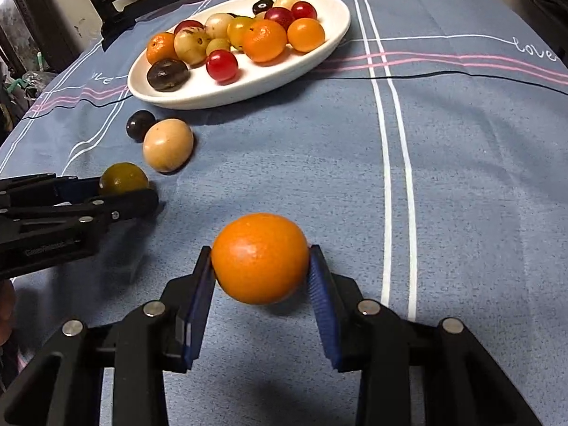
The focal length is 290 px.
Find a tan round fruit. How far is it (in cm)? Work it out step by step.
Pixel: (169, 140)
Edges: (148, 164), (187, 125)
Size in the image = √((187 - 148)² + (164 - 125)²) = 55 px
Actual size ≈ 4.4 cm
Depth = focal length · actual size / size in the image = 290 · 4.4 / 55 = 23.2 cm
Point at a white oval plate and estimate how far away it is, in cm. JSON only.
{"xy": [286, 70], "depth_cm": 20.7}
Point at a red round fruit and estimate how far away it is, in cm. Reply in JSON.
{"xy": [221, 64], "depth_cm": 24.8}
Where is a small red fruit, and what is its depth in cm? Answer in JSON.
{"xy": [280, 16], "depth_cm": 26.8}
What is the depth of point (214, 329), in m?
0.14
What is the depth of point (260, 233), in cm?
10.7
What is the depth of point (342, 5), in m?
0.26
